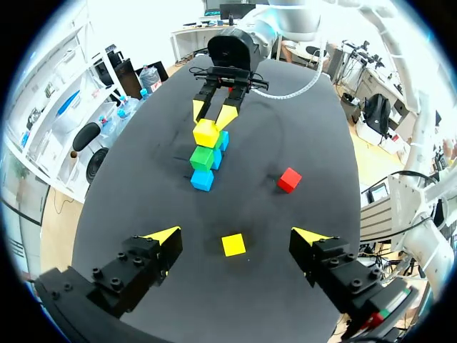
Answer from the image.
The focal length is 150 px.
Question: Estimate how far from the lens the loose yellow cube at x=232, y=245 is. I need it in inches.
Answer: approx. 8.2 in

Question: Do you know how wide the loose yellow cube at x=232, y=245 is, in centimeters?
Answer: approx. 3.1 cm

